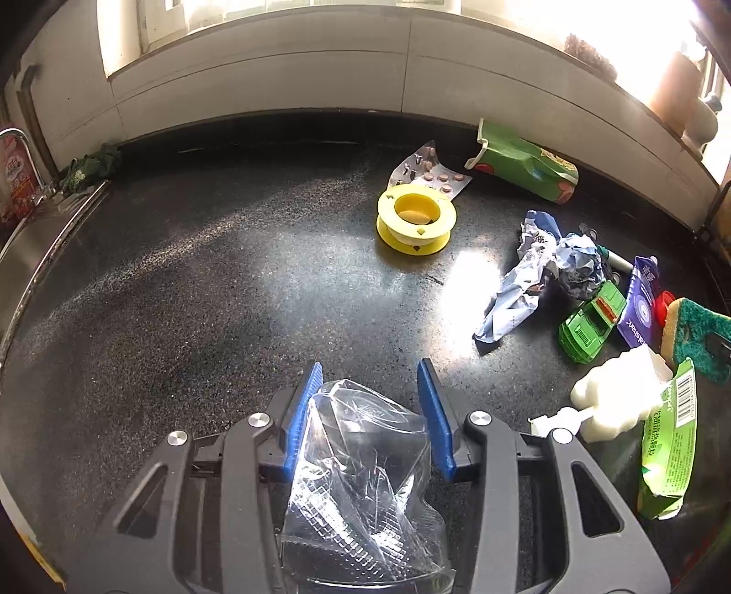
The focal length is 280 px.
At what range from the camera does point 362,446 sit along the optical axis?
113mm

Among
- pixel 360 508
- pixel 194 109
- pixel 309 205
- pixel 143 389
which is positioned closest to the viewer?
pixel 360 508

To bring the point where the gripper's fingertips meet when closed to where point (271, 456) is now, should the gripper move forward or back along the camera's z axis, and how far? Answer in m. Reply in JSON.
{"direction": "back", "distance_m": 0.065}

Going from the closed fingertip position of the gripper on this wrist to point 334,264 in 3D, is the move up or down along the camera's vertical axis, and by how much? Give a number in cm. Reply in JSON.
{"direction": "up", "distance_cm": 5.6}

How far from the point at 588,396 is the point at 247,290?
0.217m

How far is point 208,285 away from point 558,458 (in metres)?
0.204

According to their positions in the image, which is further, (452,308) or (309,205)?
(309,205)

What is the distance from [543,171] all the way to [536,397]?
0.755 feet

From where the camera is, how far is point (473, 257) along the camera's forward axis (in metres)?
0.193

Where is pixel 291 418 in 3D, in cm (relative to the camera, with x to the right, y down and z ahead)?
(-2.4, 3.9, 8.1)

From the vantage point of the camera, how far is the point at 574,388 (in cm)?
12.9

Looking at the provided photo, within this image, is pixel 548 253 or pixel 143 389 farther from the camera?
pixel 548 253

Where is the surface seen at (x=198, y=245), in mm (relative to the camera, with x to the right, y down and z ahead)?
(-133, -40, 191)

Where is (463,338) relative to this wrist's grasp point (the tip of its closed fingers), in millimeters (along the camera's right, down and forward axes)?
(56, -10, 25)

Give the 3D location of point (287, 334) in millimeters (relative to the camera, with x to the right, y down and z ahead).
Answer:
(-45, 22, 152)

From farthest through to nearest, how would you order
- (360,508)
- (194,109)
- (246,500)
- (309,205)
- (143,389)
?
(194,109) → (309,205) → (143,389) → (360,508) → (246,500)

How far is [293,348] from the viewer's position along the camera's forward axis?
0.485 feet

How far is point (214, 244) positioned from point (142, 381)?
11.5cm

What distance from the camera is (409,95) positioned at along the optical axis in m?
0.251

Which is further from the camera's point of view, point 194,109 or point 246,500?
point 194,109

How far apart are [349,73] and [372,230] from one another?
0.198m

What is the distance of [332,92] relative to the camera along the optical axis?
10.06 inches

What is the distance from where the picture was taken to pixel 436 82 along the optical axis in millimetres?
233

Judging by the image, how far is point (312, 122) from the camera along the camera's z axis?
0.905 feet

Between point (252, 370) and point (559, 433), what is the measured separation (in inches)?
5.58

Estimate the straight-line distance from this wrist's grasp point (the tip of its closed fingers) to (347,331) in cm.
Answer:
3.1

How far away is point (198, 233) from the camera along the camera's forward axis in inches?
7.84
